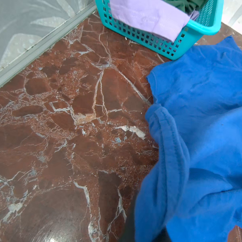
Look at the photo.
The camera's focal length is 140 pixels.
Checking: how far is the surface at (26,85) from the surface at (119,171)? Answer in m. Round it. approx. 0.21 m
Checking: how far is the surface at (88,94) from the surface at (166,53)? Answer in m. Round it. approx. 0.19 m
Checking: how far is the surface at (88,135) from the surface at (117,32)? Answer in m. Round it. approx. 0.24 m
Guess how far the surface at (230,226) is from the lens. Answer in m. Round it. approx. 0.19 m
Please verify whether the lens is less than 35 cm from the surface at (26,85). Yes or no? yes
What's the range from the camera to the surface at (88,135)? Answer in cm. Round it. approx. 23 cm
